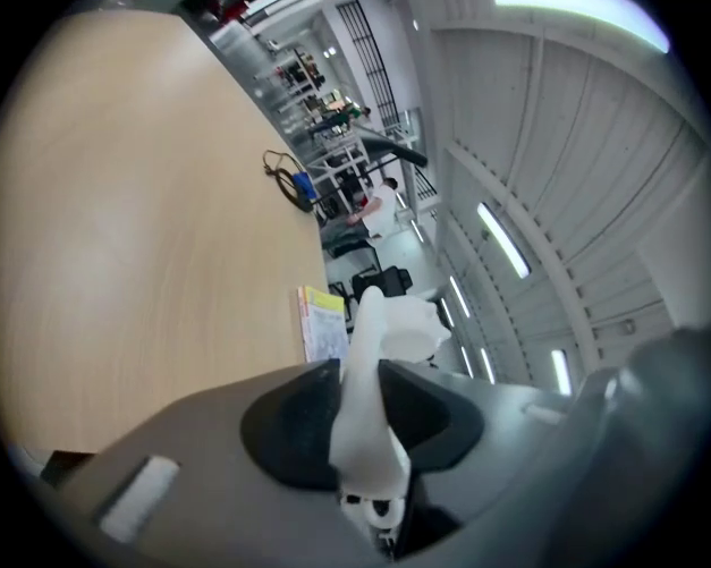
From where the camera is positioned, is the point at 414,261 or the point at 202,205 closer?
the point at 202,205

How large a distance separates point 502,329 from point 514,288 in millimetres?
1118

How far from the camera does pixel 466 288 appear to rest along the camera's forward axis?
4.02 m

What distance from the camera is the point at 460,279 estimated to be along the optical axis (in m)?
4.08

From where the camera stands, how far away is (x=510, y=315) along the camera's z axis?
2476 millimetres

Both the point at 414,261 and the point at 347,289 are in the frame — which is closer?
the point at 347,289

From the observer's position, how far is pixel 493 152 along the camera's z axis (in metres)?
1.43

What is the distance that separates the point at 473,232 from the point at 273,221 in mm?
3720

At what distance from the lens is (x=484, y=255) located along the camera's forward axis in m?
2.85

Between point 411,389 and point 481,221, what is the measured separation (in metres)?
3.48

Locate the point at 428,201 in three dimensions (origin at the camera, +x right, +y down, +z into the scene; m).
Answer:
(1.600, -1.817, 3.371)

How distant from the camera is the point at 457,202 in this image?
3068 mm

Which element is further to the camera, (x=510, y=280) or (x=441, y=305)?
(x=441, y=305)

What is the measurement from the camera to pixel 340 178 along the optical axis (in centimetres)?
228.2

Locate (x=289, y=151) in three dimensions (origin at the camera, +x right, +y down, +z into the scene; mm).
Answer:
(-310, -618, 646)

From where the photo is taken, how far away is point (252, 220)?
327 mm

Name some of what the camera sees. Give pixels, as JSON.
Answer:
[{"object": "soap dish", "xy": [383, 331]}]

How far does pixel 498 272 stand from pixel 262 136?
3.60 m
